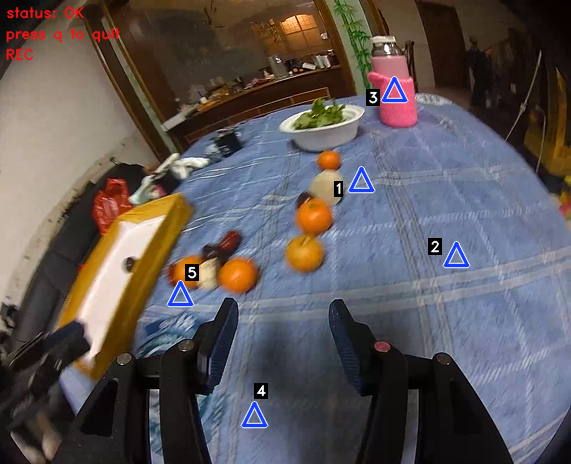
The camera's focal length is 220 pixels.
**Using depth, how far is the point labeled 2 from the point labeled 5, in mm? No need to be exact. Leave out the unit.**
287

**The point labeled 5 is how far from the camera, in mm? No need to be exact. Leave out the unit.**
228

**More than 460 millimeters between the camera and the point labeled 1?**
nope

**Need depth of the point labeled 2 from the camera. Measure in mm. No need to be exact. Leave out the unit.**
149

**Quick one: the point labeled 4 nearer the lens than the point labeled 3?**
yep

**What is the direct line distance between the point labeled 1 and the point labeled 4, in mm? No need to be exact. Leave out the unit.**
276

